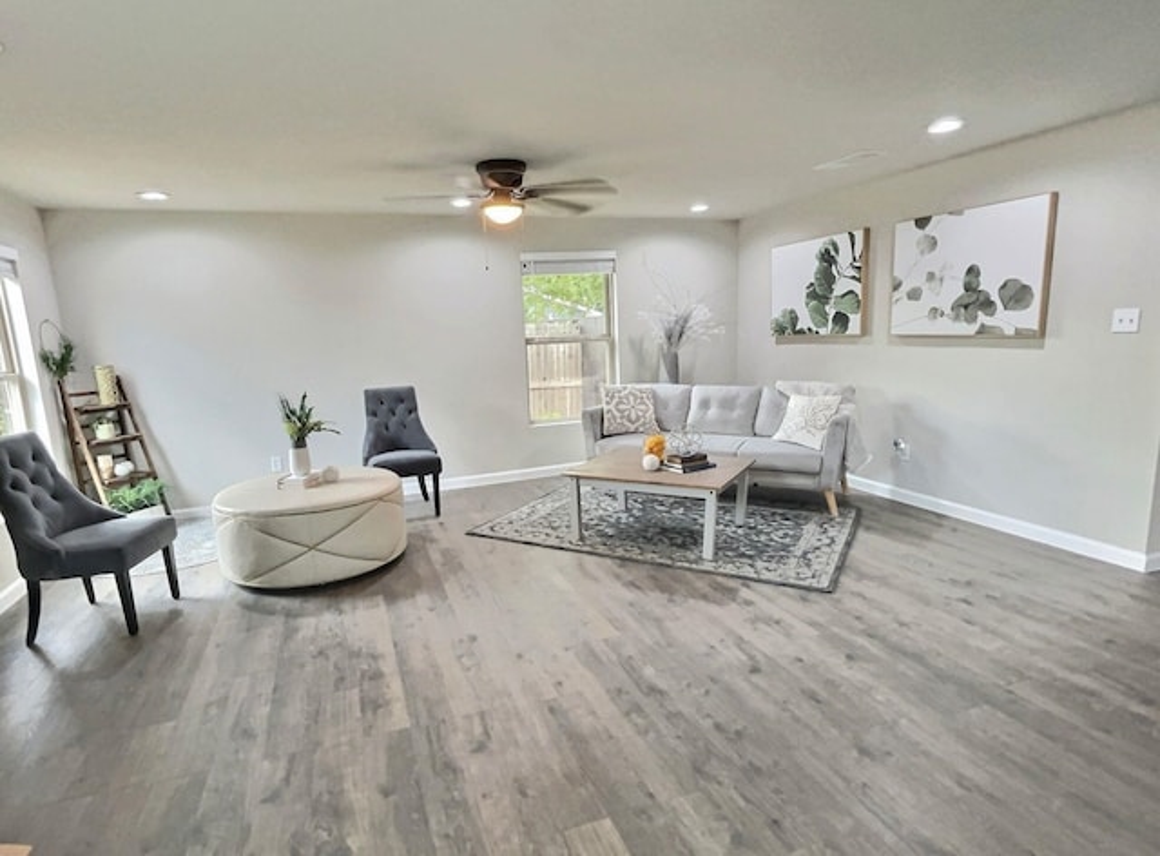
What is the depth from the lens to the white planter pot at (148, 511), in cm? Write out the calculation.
Edges: (130, 515), (164, 509)
Actual size across the line of sight ≈ 24.6 cm
Size in the image = √((164 - 130)² + (515 - 509)²) = 35 px
Focal length ≈ 600 px
Distance = focal length · actual size / size in the image = 600 · 24.6 / 35 = 421.7 cm
